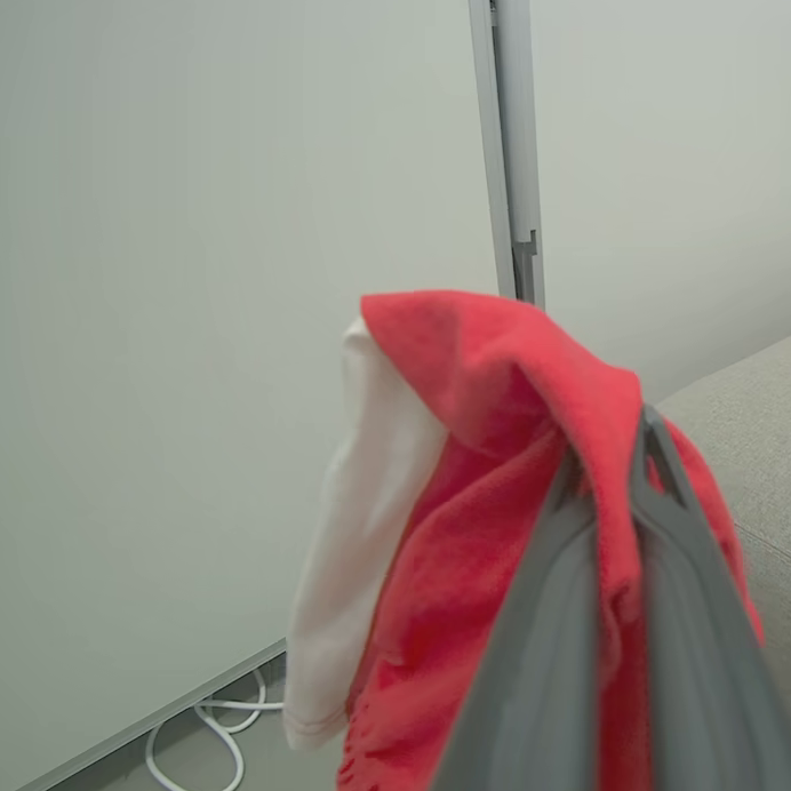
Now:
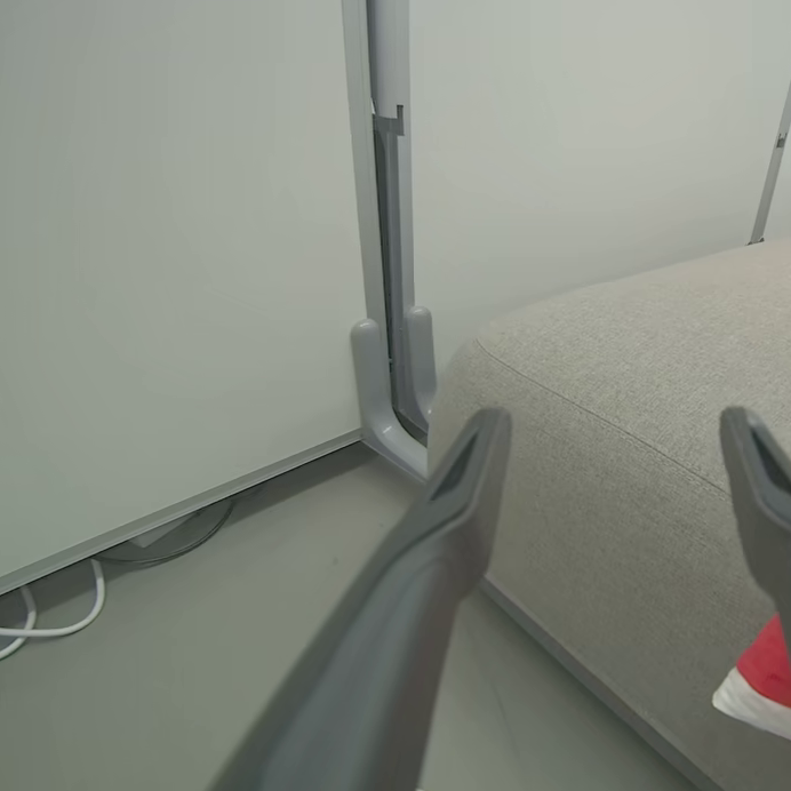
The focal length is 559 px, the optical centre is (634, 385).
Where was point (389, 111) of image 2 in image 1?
[524, 236]
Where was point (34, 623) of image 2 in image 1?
[265, 697]
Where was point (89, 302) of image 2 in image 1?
[305, 434]
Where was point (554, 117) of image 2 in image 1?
[663, 209]
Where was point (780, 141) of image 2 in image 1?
out of view
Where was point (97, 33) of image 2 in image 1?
[304, 224]
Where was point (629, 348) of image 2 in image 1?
[764, 455]
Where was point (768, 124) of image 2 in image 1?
out of view
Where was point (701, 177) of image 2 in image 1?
out of view
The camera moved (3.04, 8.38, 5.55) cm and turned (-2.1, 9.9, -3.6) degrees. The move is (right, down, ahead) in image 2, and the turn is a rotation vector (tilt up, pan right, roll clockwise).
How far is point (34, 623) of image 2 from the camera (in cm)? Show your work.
Same point in image 1: (265, 697)
Lens distortion: too large to triangulate
Depth ≈ 54.3 cm
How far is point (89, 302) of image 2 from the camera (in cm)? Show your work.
Same point in image 1: (305, 434)
Lens distortion: too large to triangulate
Depth ≈ 48.8 cm
